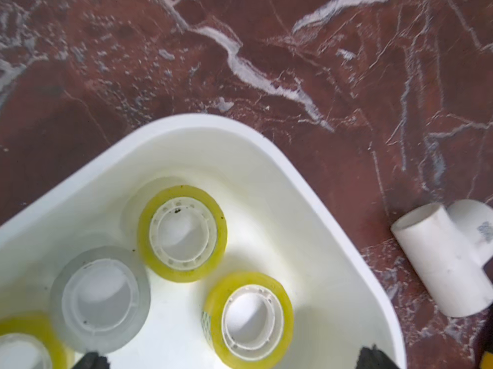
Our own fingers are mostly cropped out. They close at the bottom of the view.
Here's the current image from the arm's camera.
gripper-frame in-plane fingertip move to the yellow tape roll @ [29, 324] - 93 mm to the left; 39 mm down
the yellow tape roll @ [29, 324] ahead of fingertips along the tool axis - 46 mm
